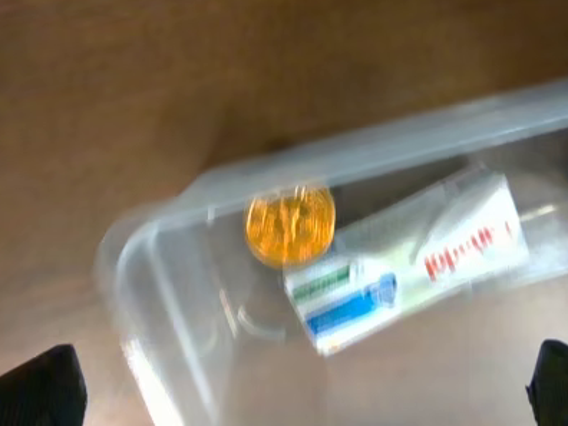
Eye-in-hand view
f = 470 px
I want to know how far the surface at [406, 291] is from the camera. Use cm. Close to 23.5 centimetres.
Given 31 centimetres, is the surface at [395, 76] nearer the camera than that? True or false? true
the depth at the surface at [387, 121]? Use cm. Around 24.8 centimetres.
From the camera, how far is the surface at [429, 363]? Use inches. 11.5 inches.
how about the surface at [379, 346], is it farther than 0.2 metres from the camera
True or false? true
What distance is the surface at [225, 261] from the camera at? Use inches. 10.7 inches, roughly.
